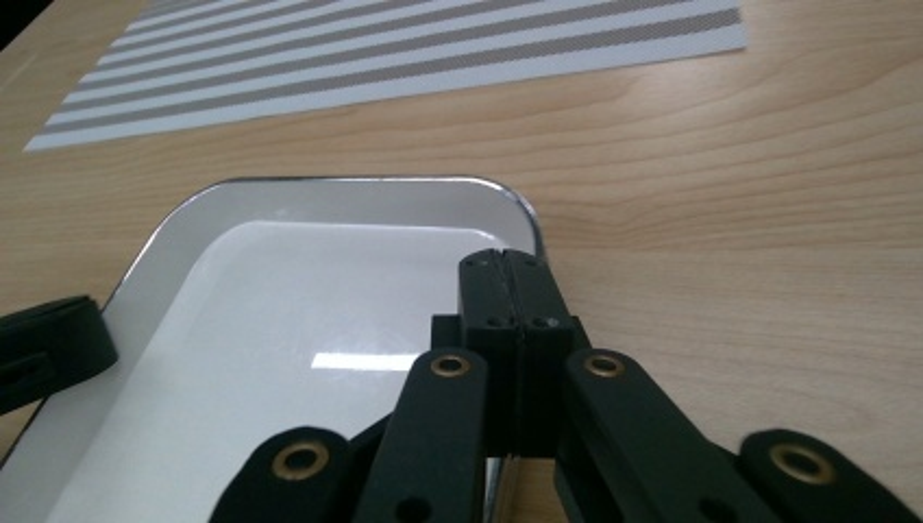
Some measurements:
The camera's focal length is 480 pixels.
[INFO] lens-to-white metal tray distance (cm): 18.3
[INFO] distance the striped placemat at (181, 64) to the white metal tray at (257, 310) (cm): 24.9
